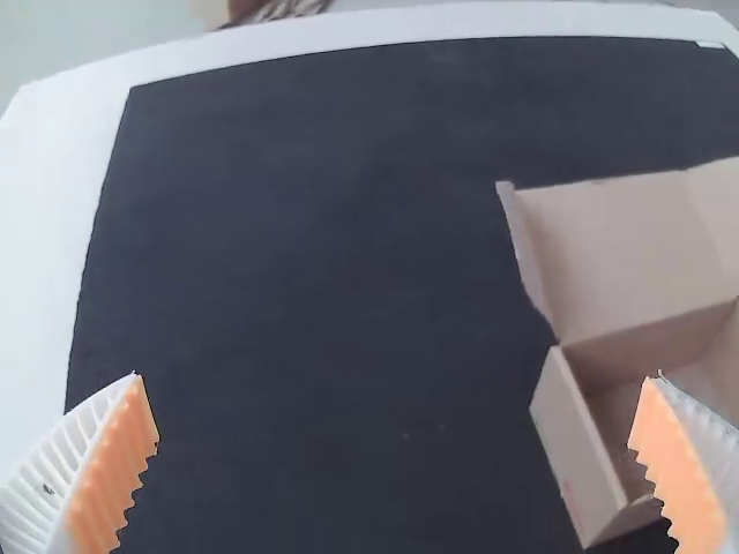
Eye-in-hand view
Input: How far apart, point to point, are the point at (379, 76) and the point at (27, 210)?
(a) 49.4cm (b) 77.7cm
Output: a
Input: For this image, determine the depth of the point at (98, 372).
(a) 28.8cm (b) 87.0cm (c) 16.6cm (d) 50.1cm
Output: d
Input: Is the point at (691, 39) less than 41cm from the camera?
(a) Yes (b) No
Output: b
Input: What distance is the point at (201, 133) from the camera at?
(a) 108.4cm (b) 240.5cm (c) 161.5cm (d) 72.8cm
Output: d
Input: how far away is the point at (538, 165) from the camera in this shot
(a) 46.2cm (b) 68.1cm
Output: b
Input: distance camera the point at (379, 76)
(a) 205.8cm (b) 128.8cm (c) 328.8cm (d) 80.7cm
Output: d
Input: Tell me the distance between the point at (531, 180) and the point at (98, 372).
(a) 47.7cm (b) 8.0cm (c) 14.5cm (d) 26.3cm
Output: a
